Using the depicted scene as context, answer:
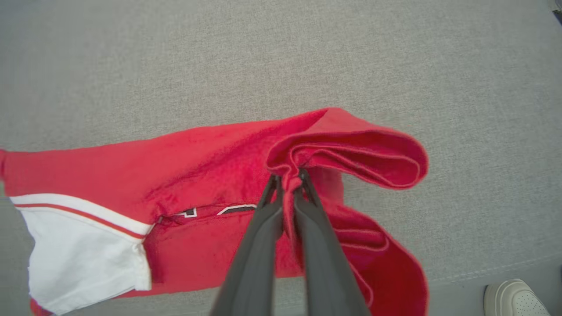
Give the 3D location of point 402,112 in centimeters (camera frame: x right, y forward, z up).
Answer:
(11.7, 20.6, 4.2)

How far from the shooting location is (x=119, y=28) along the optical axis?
0.267m

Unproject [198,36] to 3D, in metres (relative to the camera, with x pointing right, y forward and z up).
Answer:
(-0.094, 0.247, 0.138)

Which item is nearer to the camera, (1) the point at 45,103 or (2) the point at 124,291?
(2) the point at 124,291

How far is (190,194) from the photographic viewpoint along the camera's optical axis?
19.1 centimetres

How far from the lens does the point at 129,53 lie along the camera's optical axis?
252mm

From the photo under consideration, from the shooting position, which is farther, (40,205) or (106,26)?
(106,26)

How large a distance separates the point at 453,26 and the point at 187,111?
0.974 ft

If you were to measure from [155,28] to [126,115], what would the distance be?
0.116 metres

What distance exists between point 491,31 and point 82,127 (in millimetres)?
459

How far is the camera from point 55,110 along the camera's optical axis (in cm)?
24.5

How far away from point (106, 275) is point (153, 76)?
0.671 ft

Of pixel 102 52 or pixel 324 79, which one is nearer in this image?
pixel 324 79

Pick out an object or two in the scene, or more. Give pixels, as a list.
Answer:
- white shoe [514, 298]

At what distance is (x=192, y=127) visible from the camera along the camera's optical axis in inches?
8.62

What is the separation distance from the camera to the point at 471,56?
0.214m

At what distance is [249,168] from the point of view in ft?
0.619

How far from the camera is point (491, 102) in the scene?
20.2 cm
